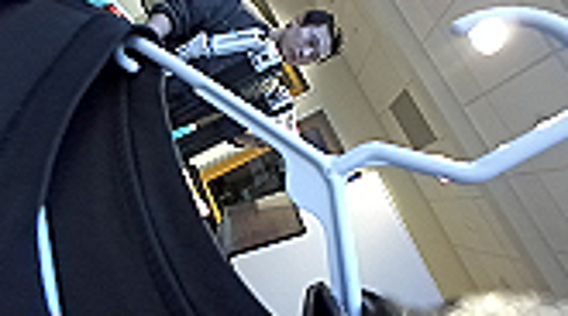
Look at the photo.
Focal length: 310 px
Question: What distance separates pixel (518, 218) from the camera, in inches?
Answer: About 97.2 in.

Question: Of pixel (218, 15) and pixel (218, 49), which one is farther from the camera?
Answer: Pixel (218, 15).

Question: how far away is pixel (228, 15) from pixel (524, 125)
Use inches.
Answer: About 83.6 in.

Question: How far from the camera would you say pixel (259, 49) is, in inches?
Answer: About 36.8 in.

